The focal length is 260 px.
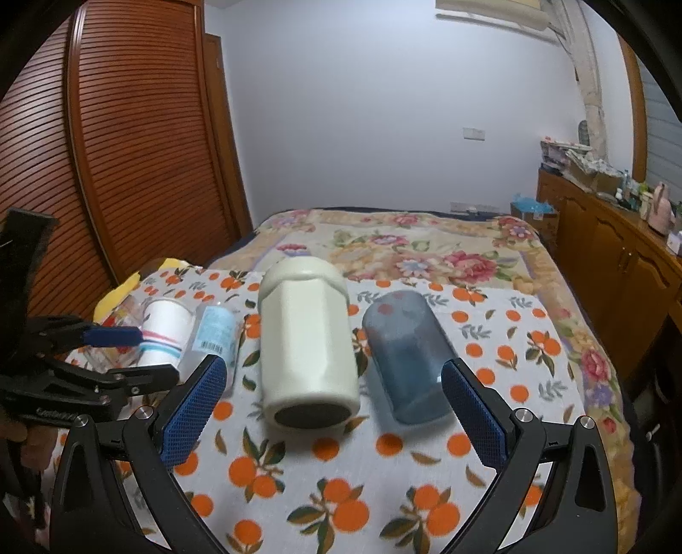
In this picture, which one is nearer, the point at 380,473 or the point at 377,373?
the point at 380,473

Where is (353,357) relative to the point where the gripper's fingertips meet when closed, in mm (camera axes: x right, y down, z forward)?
(12, 18, 57)

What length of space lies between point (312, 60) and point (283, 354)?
2.155m

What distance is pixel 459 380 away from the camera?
0.302ft

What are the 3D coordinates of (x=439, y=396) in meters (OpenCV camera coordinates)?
(0.070, 0.076, 0.154)

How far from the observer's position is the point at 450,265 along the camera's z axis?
86.7cm

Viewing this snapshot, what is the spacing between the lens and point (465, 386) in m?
0.086

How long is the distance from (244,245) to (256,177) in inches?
53.10

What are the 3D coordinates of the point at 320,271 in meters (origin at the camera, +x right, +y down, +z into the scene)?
(-0.013, -0.010, 0.230)

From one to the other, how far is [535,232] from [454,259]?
21.91 inches

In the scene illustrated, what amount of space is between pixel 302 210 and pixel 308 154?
0.853 metres

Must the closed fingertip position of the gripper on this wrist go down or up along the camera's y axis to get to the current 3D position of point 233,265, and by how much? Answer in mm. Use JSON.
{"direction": "up", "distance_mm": 99}

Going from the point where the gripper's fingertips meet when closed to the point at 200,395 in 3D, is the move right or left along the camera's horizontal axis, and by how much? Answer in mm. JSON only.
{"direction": "left", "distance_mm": 52}

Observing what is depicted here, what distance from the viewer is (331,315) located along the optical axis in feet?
0.658

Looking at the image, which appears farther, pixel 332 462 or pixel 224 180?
pixel 224 180

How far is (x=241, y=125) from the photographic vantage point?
187.8 centimetres

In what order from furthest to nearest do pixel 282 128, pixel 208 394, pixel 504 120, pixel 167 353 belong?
1. pixel 282 128
2. pixel 504 120
3. pixel 167 353
4. pixel 208 394

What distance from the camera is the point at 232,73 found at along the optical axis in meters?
1.581

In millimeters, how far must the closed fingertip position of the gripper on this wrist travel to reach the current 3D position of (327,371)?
38

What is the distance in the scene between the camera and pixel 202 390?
87 mm

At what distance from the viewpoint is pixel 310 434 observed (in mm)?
185

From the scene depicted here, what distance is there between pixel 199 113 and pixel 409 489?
1402 mm

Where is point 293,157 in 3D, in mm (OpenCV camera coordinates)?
(-335, -1032, 1974)

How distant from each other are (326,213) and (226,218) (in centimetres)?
52.0

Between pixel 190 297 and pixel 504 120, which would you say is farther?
pixel 504 120

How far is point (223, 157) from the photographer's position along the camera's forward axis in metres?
1.134

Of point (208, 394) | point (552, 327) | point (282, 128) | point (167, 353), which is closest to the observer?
point (208, 394)
